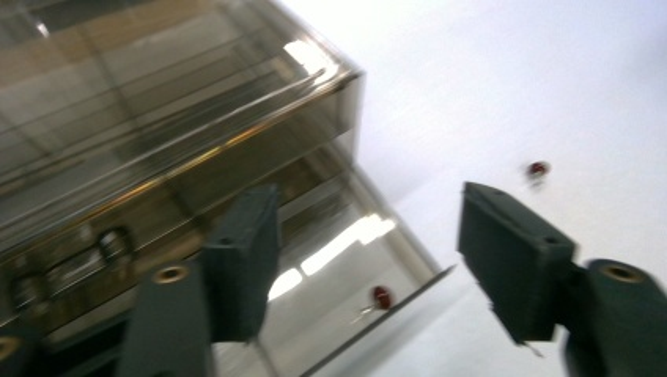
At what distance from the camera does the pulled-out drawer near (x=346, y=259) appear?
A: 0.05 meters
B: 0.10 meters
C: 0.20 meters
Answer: C
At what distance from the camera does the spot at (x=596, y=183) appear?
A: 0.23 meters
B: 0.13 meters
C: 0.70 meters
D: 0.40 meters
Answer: A
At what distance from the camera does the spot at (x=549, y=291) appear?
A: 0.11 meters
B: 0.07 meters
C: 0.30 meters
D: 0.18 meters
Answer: B
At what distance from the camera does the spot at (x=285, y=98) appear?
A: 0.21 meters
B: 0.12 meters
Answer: B
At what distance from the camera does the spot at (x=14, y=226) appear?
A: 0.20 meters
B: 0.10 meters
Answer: B
